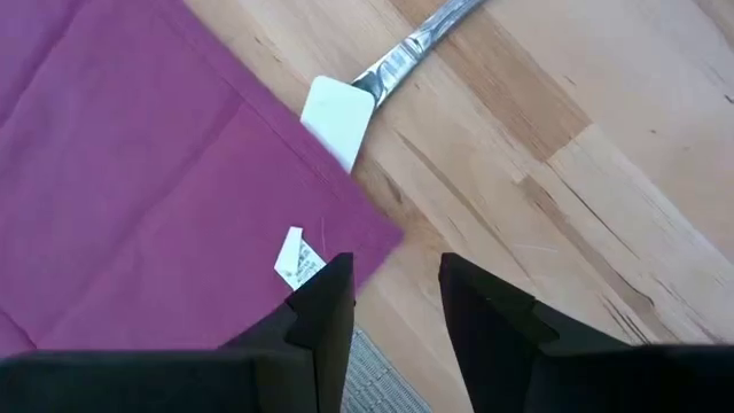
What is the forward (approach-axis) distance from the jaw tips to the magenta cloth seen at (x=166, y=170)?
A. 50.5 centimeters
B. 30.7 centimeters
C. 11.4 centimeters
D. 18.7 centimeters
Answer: C. 11.4 centimeters
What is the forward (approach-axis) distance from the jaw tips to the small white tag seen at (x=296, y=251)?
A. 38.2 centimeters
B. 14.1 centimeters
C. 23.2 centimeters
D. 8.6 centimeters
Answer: D. 8.6 centimeters
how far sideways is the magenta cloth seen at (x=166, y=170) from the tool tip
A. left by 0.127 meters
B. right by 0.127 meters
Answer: A. left by 0.127 meters
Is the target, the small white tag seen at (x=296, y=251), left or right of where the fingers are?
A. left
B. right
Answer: A. left
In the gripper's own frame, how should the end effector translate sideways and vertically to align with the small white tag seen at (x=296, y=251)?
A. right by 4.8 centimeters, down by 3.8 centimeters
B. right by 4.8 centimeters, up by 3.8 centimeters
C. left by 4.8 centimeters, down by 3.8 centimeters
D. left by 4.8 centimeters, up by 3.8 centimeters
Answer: C. left by 4.8 centimeters, down by 3.8 centimeters
